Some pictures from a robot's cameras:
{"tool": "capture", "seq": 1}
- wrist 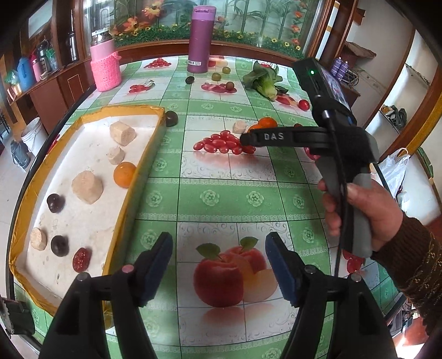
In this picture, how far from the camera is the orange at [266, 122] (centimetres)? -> 25.2
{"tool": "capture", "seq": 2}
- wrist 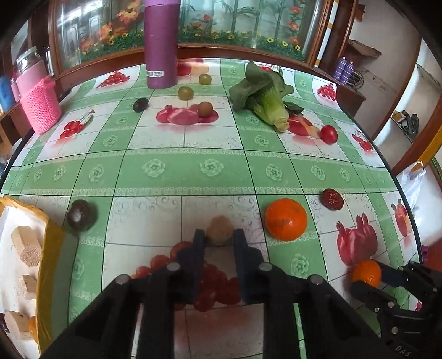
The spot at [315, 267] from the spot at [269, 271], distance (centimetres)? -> 8.3
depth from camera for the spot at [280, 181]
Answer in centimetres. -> 17.1
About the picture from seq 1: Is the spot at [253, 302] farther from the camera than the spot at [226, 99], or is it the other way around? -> spot at [226, 99]
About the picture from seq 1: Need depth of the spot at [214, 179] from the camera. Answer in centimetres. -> 22.0
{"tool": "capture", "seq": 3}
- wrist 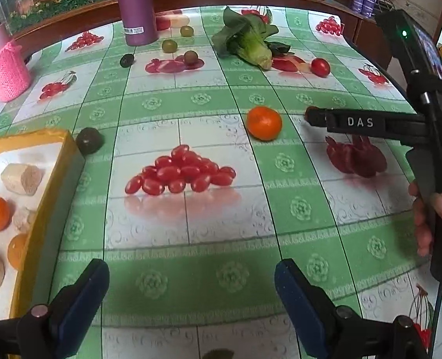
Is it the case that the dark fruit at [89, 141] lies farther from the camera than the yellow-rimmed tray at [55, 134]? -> yes
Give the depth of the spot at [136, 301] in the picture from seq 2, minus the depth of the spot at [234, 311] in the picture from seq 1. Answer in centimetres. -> -7.5
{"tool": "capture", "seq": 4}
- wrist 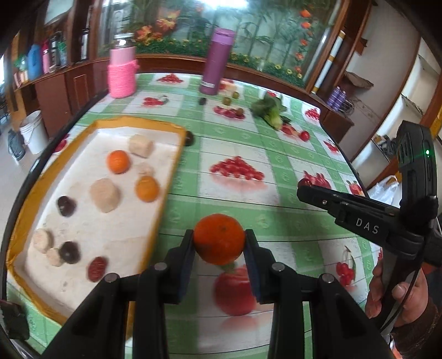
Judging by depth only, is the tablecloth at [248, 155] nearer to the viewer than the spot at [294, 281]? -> no
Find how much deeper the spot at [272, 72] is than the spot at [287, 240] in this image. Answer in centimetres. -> 84.5
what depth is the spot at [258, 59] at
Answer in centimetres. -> 99.8
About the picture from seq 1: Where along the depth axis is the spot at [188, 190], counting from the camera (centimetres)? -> 20.7
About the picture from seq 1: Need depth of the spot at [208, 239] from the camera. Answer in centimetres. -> 17.7
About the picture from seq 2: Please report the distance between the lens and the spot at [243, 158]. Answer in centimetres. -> 18.2
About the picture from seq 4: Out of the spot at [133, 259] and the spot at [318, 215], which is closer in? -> spot at [133, 259]
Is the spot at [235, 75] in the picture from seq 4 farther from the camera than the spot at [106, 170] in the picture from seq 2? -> yes
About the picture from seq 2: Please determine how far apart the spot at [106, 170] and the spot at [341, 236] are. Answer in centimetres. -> 26.1
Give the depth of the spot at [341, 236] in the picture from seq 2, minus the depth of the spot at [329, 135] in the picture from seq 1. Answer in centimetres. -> 2.8
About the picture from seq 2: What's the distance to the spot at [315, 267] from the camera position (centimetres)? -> 12.3
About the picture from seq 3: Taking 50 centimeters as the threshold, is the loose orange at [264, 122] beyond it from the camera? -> no
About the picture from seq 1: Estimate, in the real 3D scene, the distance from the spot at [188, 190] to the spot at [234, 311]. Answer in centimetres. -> 15.0
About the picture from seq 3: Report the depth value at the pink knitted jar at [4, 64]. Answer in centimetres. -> 23.9
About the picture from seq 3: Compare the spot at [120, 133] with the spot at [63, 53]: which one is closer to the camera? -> spot at [120, 133]
